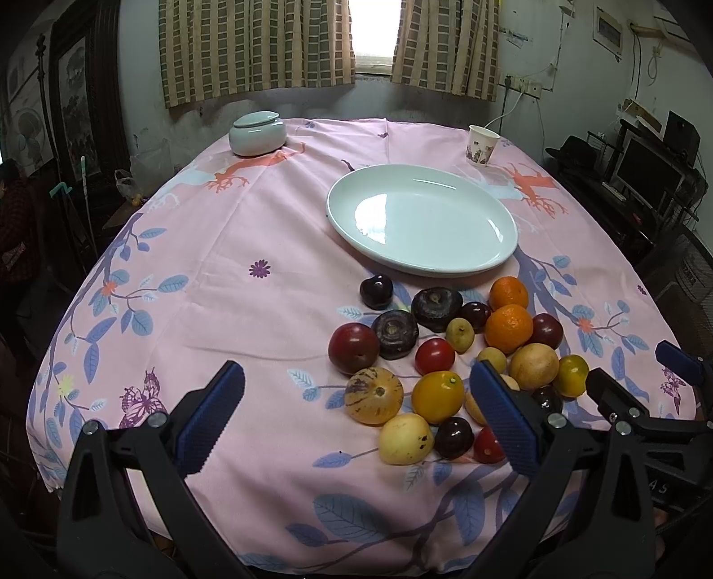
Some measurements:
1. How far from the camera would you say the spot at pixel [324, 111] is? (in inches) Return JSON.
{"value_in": 41.8}
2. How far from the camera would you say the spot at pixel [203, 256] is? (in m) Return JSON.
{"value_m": 0.308}
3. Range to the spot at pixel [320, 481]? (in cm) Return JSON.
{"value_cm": 15.0}
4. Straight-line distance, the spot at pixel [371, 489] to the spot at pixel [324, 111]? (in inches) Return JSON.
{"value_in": 52.1}
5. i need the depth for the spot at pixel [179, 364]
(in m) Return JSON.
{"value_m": 0.207}
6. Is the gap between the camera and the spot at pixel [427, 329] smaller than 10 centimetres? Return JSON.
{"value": false}
